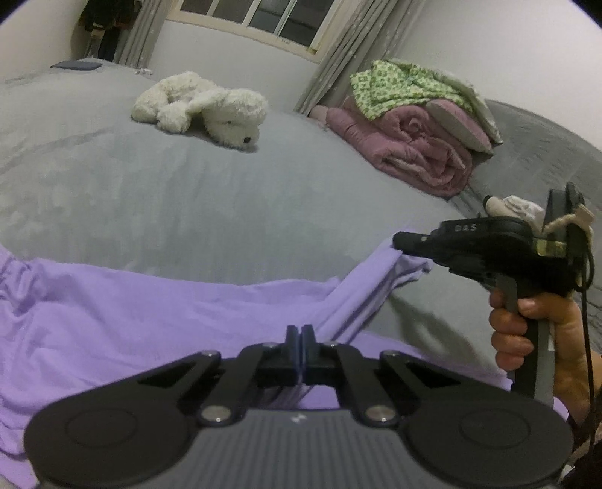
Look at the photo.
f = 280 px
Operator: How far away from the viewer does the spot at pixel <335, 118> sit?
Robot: 1236 mm
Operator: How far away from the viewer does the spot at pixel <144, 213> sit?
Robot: 235 mm
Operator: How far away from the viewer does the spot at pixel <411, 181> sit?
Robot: 1003 mm
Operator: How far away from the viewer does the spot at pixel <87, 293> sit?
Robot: 136 mm
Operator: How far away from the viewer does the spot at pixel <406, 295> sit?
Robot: 326 mm
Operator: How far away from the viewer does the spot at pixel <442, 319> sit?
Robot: 319 mm
